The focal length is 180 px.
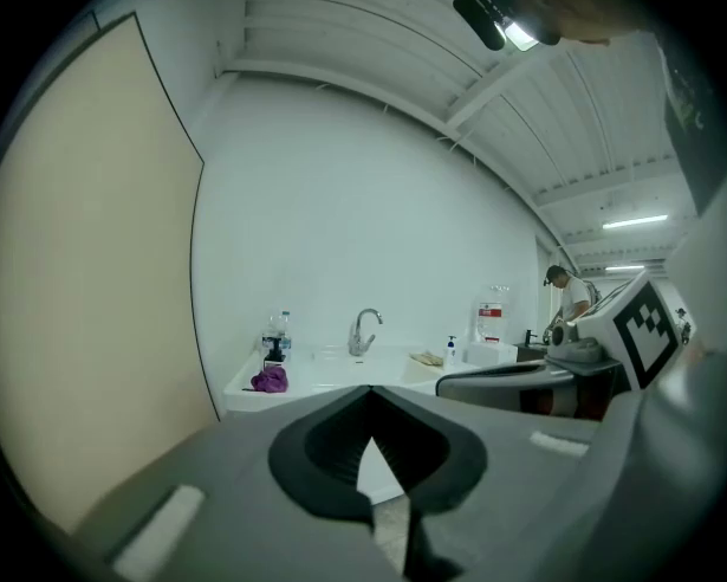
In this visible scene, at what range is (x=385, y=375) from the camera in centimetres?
87.0

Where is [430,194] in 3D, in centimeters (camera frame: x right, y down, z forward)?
(53.6, -77.8, 128.6)

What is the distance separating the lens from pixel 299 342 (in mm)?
878

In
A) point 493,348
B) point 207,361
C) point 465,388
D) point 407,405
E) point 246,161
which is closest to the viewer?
point 407,405

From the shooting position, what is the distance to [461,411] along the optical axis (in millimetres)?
66

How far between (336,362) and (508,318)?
1295 millimetres

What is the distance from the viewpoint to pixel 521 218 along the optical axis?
2002mm

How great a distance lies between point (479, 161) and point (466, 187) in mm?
654

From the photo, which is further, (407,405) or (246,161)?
(246,161)

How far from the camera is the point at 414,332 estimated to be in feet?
3.735

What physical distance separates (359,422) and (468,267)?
1.604 m

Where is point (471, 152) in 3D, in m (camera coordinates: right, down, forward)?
(1.123, -1.480, 1.437)

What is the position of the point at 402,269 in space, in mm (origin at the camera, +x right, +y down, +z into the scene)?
(251, -142, 1129)

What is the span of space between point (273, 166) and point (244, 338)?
97.5 centimetres

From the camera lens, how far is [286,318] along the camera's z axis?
2.405ft

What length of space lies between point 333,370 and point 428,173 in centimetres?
161.3

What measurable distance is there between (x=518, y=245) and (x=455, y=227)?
132.8 centimetres

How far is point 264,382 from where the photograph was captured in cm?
39.1

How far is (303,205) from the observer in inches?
36.39

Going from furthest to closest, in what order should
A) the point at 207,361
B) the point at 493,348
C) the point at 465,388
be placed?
the point at 493,348 → the point at 207,361 → the point at 465,388

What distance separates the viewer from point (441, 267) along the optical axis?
126.3cm

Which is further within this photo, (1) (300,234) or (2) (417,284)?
(2) (417,284)
